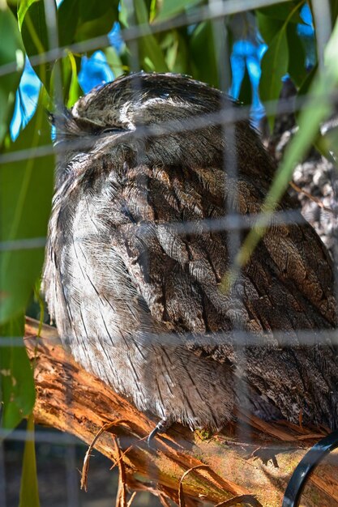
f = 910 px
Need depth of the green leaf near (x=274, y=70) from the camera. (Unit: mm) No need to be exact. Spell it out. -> Six hundred twenty-seven millimetres.
